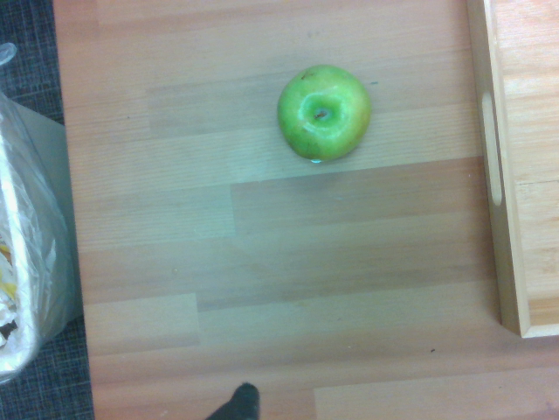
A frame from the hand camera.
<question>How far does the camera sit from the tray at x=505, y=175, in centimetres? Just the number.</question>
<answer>36.4</answer>
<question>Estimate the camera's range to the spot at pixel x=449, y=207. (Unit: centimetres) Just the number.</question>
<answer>40.1</answer>
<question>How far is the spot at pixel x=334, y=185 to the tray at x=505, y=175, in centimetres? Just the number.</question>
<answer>11.9</answer>
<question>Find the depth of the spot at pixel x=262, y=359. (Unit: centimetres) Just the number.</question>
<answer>40.2</answer>
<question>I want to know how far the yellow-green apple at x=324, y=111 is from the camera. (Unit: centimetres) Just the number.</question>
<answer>36.3</answer>
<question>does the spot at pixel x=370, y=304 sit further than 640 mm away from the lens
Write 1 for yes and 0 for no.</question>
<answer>0</answer>
